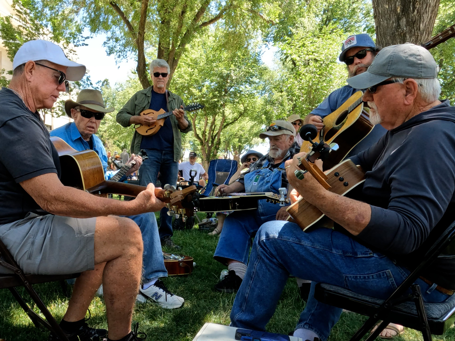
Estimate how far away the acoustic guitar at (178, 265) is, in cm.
418.0
